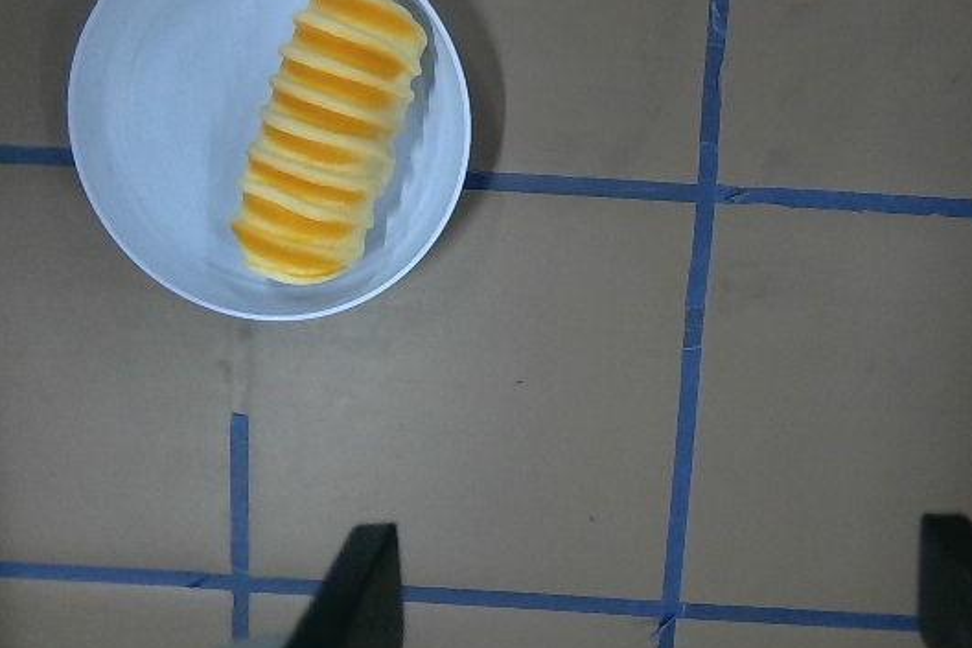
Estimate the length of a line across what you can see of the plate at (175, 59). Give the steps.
Real size ≈ 20.0 cm
Edge pixels: (69, 117), (470, 117)
Size in the image = 470 - 69 = 401 px
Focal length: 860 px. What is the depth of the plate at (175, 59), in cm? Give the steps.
Distance = focal length × real size / size in the image = 860 × 20.0 / 401 = 42.9 cm
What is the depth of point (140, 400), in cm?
47.5
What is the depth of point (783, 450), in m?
0.474
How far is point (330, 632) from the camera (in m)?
0.112
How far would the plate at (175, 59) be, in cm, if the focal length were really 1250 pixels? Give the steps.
Distance = focal length × real size / size in the image = 1250 × 20.0 / 401 = 62.3 cm
